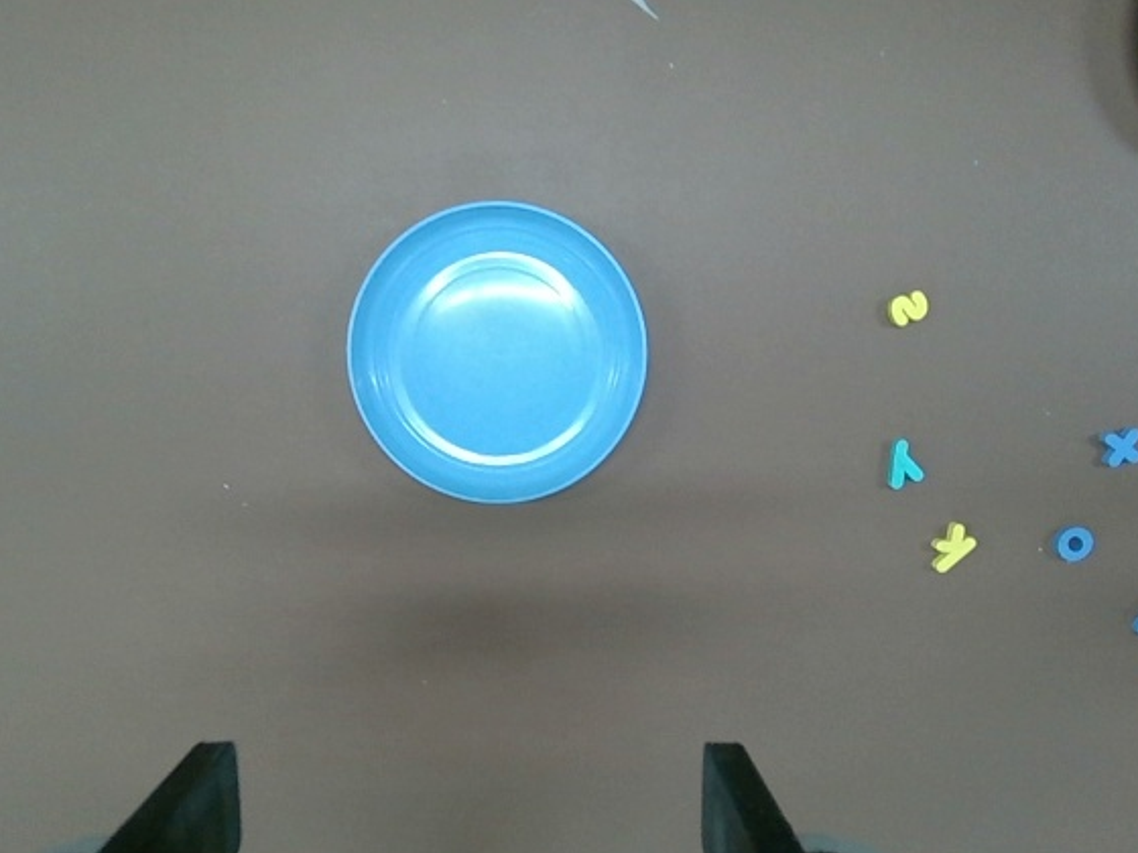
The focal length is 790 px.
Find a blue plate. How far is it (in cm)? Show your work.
Pixel: (496, 325)
Edge pixels: (496, 204), (496, 502)
Size in pixels = 502 − 204 = 298 px
Actual size ≈ 19.7 cm
Distance = focal length × actual size / size in pixels = 790 × 19.7 / 298 = 52.2 cm
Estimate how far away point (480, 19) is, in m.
0.506
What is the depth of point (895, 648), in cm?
57.5
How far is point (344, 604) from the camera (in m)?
0.571
